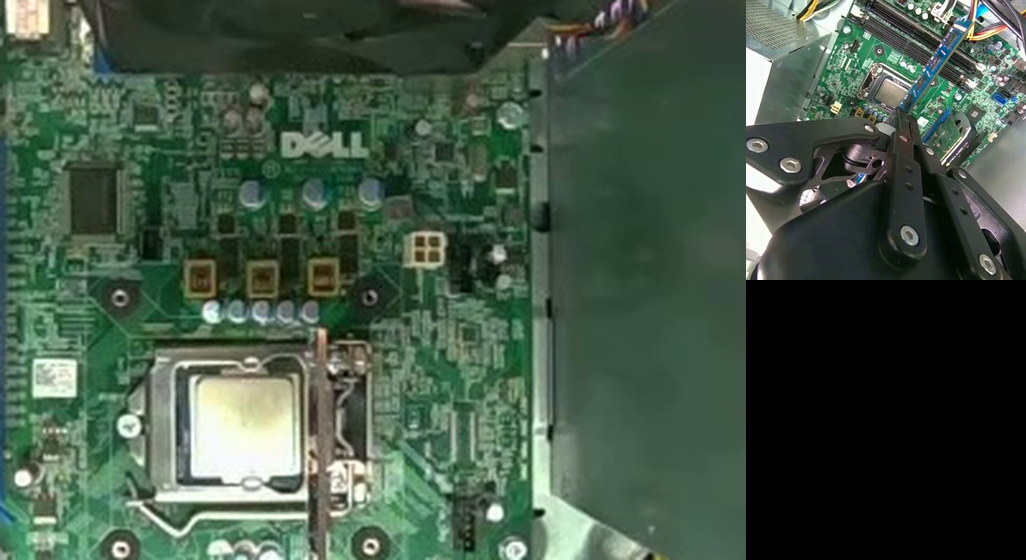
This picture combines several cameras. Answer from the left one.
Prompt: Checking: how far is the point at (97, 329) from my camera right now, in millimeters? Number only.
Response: 296

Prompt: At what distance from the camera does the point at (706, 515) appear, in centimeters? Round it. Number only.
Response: 22

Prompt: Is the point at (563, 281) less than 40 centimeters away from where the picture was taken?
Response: Yes

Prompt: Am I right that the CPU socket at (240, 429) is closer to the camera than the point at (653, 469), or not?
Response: No

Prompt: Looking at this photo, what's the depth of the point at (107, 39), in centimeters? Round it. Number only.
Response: 23

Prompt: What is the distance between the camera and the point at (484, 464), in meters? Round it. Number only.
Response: 0.31

